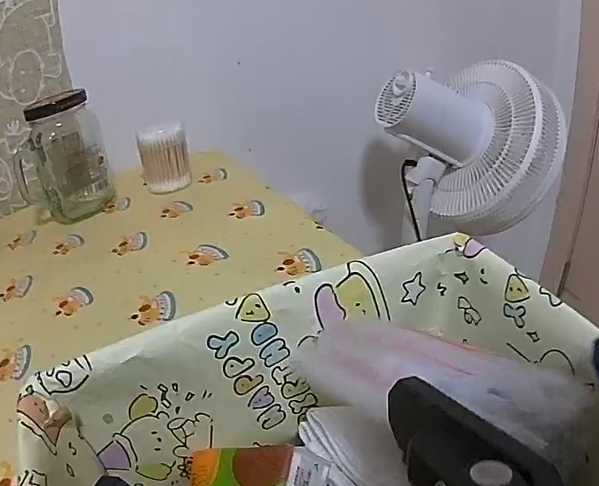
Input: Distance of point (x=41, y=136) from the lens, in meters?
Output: Approx. 0.449 meters
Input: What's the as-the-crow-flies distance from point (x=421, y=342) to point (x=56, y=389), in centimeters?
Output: Approx. 12.8 centimeters
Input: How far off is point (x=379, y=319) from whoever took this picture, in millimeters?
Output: Approx. 195 millimeters
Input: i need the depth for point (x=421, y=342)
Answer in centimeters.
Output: Approx. 16.5 centimeters
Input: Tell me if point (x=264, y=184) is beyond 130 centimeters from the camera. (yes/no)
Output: No
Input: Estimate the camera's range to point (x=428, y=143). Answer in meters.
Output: Approx. 0.656 meters
